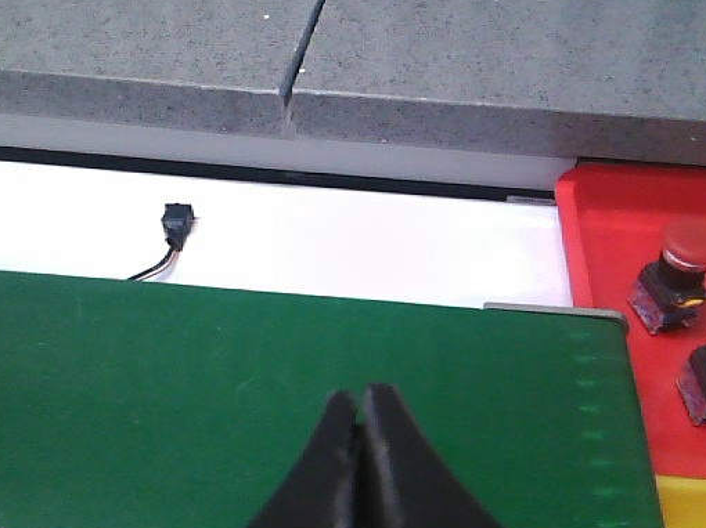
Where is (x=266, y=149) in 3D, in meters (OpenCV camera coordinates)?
(-0.070, -0.092, 0.549)

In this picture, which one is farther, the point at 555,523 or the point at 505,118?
the point at 505,118

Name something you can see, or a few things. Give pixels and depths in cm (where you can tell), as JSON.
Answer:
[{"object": "green belt", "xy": [195, 398], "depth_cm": 34.6}, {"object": "red tray", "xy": [672, 217]}]

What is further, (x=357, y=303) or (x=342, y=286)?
(x=342, y=286)

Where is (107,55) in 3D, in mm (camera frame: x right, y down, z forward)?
(-188, -159, 523)

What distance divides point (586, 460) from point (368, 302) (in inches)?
5.45

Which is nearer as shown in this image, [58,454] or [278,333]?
[58,454]

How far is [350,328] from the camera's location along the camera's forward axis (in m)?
0.37

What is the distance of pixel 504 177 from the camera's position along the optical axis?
21.39 inches

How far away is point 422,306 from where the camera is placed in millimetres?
384

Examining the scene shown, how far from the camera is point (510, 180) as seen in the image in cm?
54.4

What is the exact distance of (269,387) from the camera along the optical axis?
35.0 centimetres

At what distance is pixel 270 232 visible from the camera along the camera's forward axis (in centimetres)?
52.8

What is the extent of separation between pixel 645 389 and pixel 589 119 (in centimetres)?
18.6

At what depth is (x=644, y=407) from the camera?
1.368 feet

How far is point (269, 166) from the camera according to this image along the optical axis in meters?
0.56

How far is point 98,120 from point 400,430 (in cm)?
50.1
